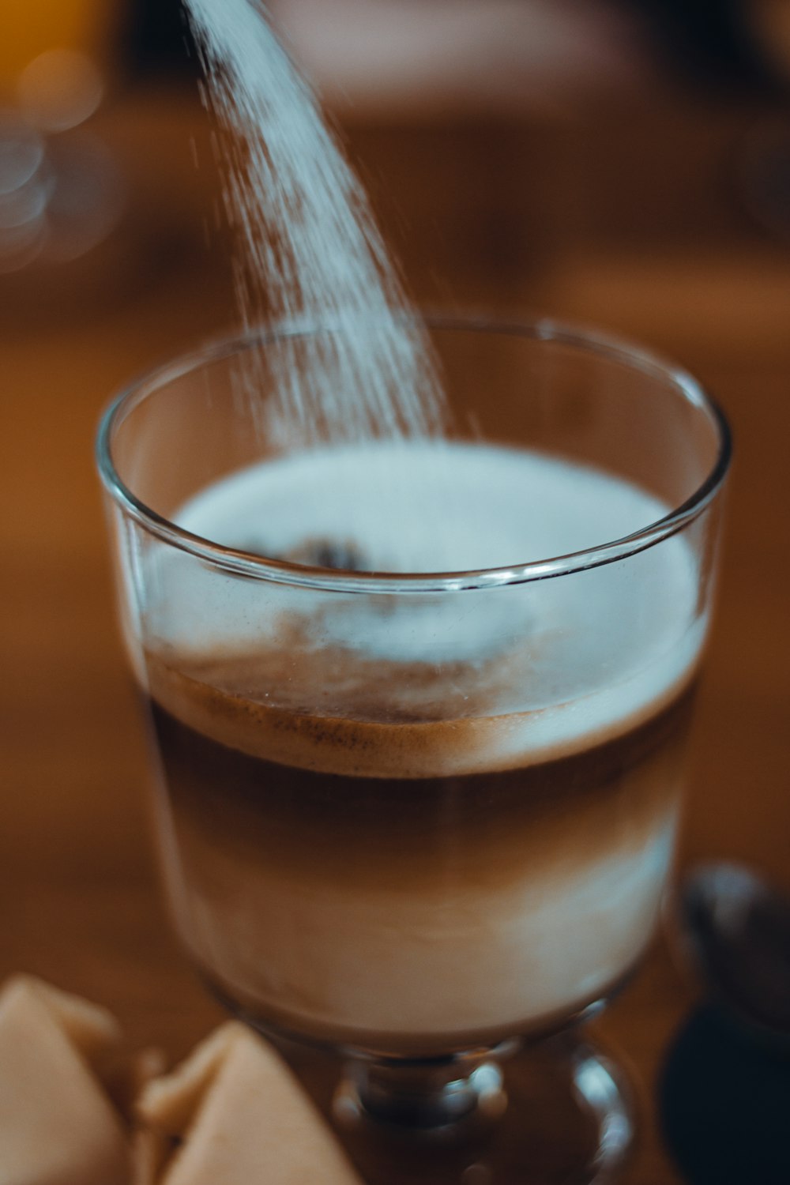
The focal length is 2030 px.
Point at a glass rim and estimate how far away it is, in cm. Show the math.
Location: (418, 580)
Edges: (106, 480), (731, 457)
Size in the image = √((731 - 106)² + (480 - 457)²) = 625 px
Real size ≈ 8.0 cm
Depth = focal length × real size / size in the image = 2030 × 8.0 / 625 = 26.0 cm
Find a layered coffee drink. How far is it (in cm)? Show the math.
Location: (418, 742)
Edges: (385, 1050), (451, 448)
Size in the image = √((451 - 385)² + (1050 - 448)²) = 606 px
Real size ≈ 8.0 cm
Depth = focal length × real size / size in the image = 2030 × 8.0 / 606 = 26.8 cm
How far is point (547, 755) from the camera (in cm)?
25.9
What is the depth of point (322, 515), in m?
0.31
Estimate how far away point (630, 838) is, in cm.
27.9
